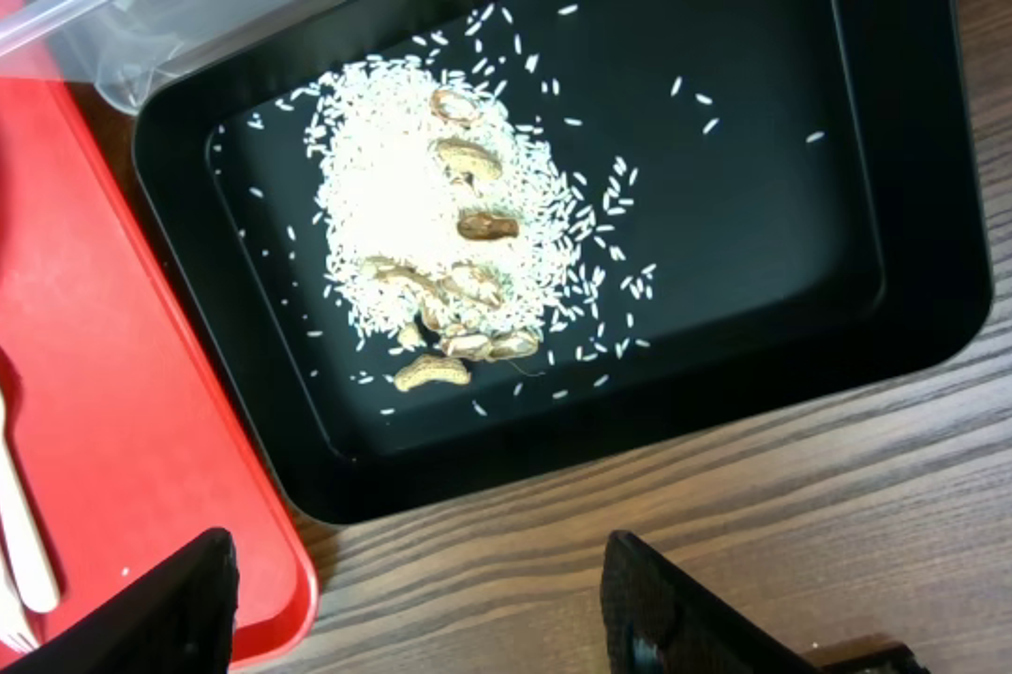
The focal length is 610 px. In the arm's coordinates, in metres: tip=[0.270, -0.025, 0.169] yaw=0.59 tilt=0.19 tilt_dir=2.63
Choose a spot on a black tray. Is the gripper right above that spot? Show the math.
Black tray: pixel (801, 225)
Spot straight below the gripper: (455, 315)
Error right in the picture ≈ 0.135 m
Error up in the picture ≈ 0.041 m
Picture right, in the arm's axes = (cos(yaw), sin(yaw)) = (cos(0.59), sin(0.59)) = (0.831, 0.556)
Picture up, in the arm's axes = (-sin(yaw), cos(yaw)) = (-0.556, 0.831)
Move = error right * picture right + error up * picture up = 0.135 * (0.831, 0.556) + 0.041 * (-0.556, 0.831) = (0.089, 0.109) m
New position = tip + move = (0.270, -0.025) + (0.089, 0.109) = (0.359, 0.084) m
Length of the move = sqrt(0.089^2 + 0.109^2) = 0.141 m
Lined up (within 0.02 m)? 0.141 >= 0.02, so no
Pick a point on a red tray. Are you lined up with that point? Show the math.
Red tray: pixel (143, 375)
Spot straight below the gripper: (455, 315)
Error right in the picture ≈ -0.149 m
Error up in the picture ≈ -0.035 m
Picture right, in the arm's axes = (cos(yaw), sin(yaw)) = (cos(0.59), sin(0.59)) = (0.831, 0.556)
Picture up, in the arm's axes = (-sin(yaw), cos(yaw)) = (-0.556, 0.831)
Move = error right * picture right + error up * picture up = -0.149 * (0.831, 0.556) + (-0.035) * (-0.556, 0.831) = (-0.104, -0.112) m
New position = tip + move = (0.270, -0.025) + (-0.104, -0.112) = (0.166, -0.137) m
Length of the move = sqrt((-0.104)^2 + (-0.112)^2) = 0.153 m
Lined up (within 0.02 m)? 0.153 >= 0.02, so no
